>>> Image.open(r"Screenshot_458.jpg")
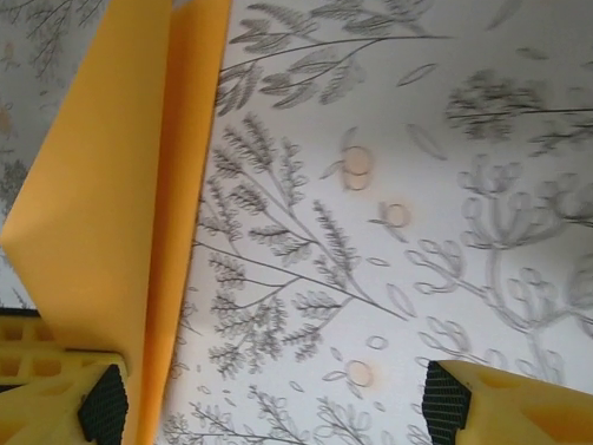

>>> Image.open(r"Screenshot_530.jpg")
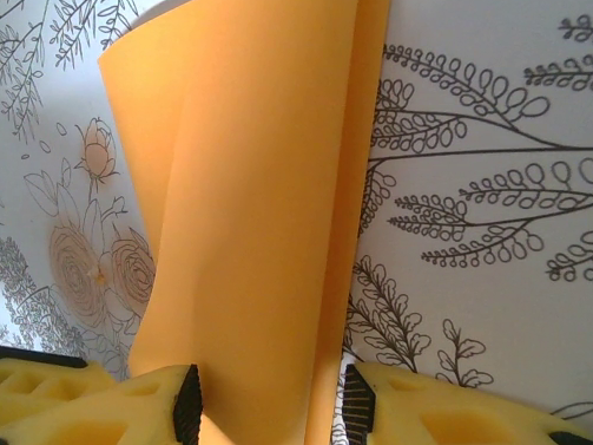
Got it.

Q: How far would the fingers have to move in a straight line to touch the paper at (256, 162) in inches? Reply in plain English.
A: Straight-line range from the fingertips to the paper at (256, 162): 1.8 inches.
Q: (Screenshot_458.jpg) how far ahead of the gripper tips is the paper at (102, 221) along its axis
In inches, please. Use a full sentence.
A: The forward distance from the fingertips along the approach axis to the paper at (102, 221) is 2.6 inches.
